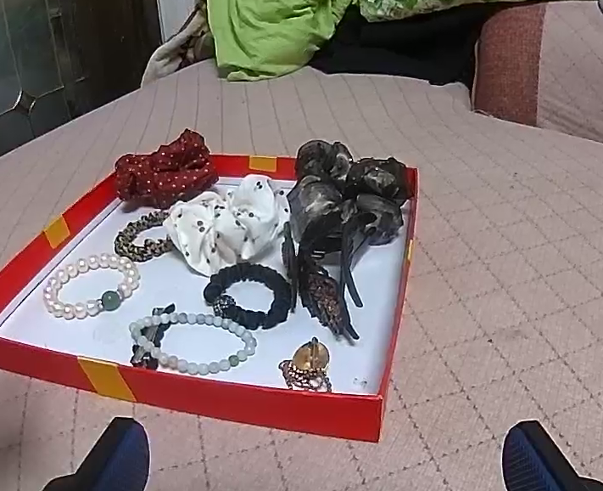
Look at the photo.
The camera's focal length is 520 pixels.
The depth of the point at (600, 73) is 0.57 m.
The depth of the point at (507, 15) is 0.64 m.
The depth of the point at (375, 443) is 0.23 m.
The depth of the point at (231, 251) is 0.33 m.
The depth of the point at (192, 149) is 0.44 m.
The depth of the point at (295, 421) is 0.23 m.
